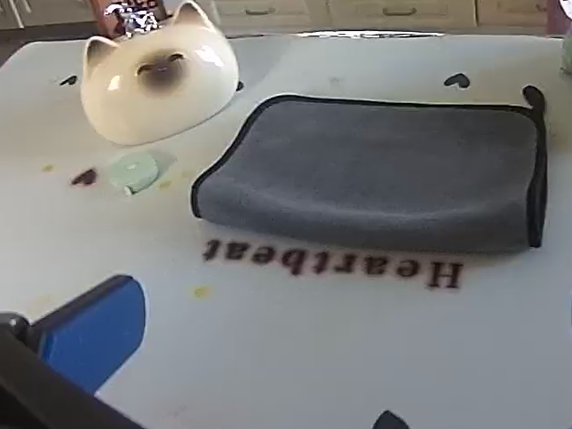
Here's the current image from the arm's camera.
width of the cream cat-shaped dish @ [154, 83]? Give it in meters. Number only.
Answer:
0.111
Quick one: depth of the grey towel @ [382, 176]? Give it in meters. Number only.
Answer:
0.577
